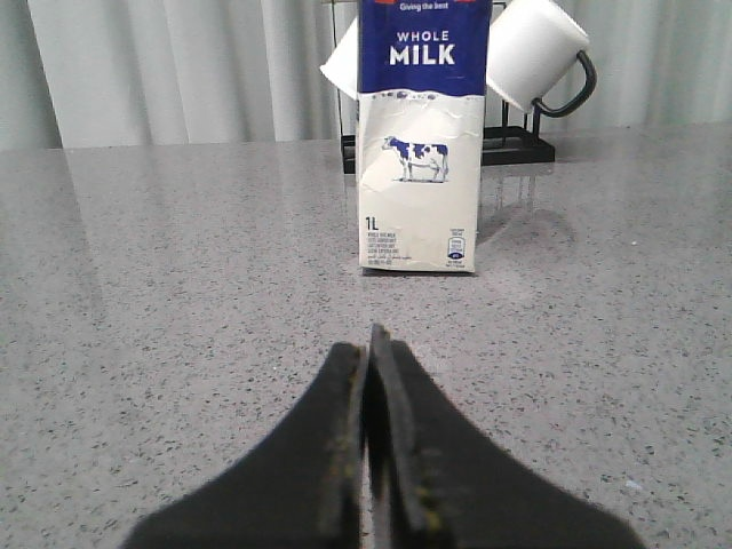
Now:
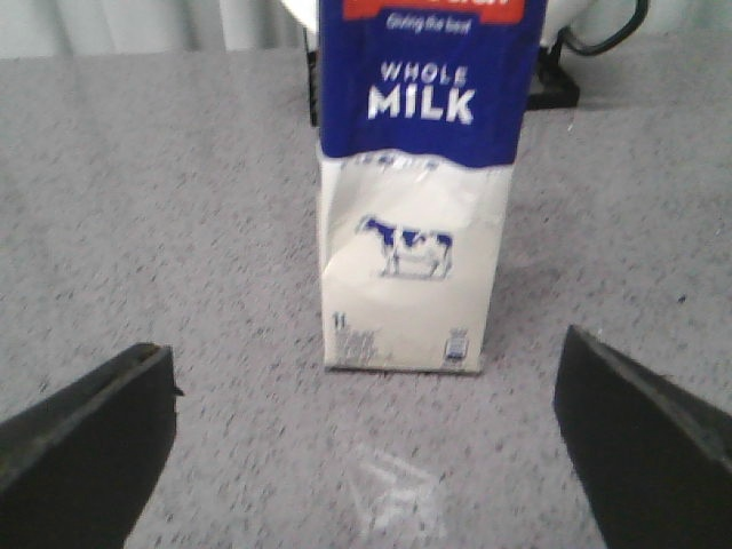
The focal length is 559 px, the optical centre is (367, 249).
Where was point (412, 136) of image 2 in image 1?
[417, 78]
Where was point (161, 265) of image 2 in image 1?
[232, 235]
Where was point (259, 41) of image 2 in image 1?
[300, 136]
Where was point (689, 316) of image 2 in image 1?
[638, 250]
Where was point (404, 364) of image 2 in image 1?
[418, 263]
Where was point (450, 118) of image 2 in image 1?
[441, 62]
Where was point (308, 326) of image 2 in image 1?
[345, 258]
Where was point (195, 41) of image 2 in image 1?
[251, 137]
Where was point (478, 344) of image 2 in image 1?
[472, 244]
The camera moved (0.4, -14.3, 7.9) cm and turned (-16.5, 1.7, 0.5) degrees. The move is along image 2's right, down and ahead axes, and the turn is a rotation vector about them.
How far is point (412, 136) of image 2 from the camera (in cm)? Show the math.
In image 1: (417, 78)
Lens distortion: small
Corrected for the turn = (417, 78) rotated by (16.5, -1.7, -0.5) degrees = (404, -121)
Shift in y = -121 - 136 = -257 px
Pixels from centre = -121 - 249 = -370 px
Depth = (focal length * move down - pixels from centre * move ahead) / shift = (559 * (-14.3) - (-370) * 7.9) / (-257) = (-7993.7 - (-2923)) / (-257) = -5070.7 / (-257) = 19.7 cm
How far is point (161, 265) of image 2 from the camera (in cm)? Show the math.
In image 1: (232, 235)
Lens distortion: small
Corrected for the turn = (232, 235) rotated by (16.5, -1.7, -0.5) degrees = (206, 69)
Shift in y = 69 - 265 = -196 px
Pixels from centre = 69 - 249 = -180 px
Depth = (focal length * move down - pixels from centre * move ahead) / shift = (559 * (-14.3) - (-180) * 7.9) / (-196) = (-7993.7 - (-1422)) / (-196) = -6571.7 / (-196) = 33.5 cm
